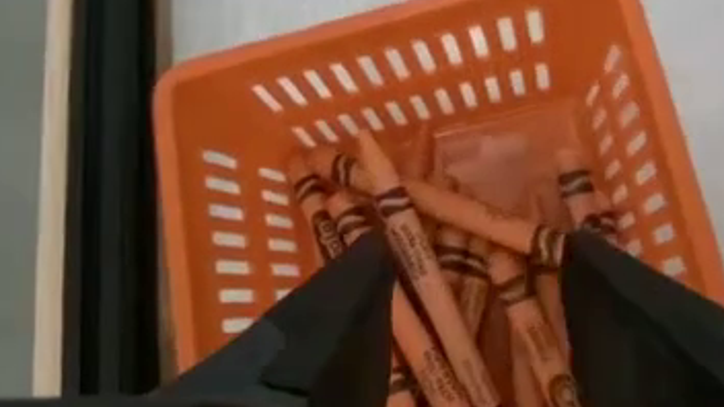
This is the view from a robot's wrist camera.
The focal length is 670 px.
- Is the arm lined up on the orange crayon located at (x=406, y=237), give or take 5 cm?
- yes
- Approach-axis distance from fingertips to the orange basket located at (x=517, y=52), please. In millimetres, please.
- I'd say 75 mm.
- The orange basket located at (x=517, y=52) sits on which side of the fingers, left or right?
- My answer: right.
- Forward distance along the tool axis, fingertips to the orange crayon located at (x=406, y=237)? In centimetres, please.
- About 6.6 cm, forward only.
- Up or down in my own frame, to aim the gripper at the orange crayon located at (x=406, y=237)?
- It's down in the gripper's frame.
